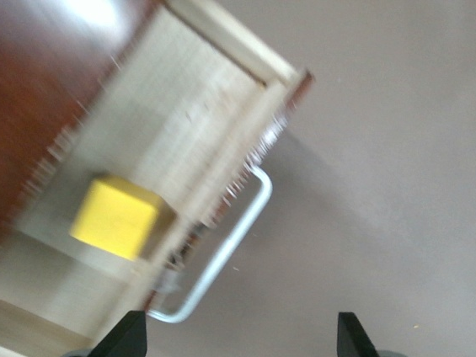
Prompt: Would you say the block at <120, 218> is wider than 4 centimetres?
Response: yes

Prompt: Say the depth of the block at <120, 218>. In centimeters, please.
Response: 25.5

Prompt: How much distance separates the camera from the handle at <229, 253>, in centimeters?
Response: 45.0

